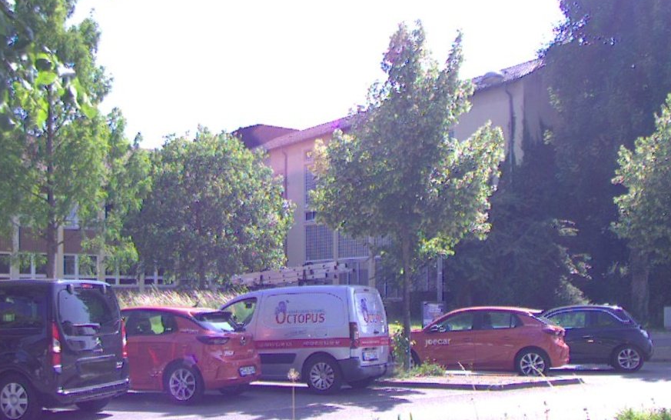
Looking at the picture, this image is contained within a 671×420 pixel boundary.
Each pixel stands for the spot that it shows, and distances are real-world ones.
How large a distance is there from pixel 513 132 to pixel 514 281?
26.9 feet

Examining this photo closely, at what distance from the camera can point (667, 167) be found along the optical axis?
2135 centimetres

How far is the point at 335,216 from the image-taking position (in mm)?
15918

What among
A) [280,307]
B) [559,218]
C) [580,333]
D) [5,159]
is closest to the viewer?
[280,307]

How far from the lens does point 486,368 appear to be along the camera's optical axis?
52.6 ft

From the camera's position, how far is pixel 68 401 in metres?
9.97

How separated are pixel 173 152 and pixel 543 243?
18021 mm

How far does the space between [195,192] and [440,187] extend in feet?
67.3

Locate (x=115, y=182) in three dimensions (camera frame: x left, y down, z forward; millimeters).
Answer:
(8403, -1036, 28250)

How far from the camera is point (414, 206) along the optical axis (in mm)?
14730

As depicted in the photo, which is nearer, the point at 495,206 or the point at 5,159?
the point at 5,159

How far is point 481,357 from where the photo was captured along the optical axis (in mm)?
15745

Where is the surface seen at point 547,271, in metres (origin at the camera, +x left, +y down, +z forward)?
(-9.78, 2.87, 37.09)

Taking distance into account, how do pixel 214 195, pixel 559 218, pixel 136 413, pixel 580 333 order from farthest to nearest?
pixel 559 218 > pixel 214 195 > pixel 580 333 > pixel 136 413

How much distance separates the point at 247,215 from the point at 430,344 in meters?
19.0

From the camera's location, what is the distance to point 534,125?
139 ft

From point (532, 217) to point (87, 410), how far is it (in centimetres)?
3118

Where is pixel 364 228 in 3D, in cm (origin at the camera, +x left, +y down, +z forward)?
(-56, 39, 1579)

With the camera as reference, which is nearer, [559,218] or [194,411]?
[194,411]

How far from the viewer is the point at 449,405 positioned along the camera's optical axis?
10400mm

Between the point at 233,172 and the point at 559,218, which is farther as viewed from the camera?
the point at 559,218

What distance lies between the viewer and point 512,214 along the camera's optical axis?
1502 inches

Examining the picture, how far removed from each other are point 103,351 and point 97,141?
19.4m
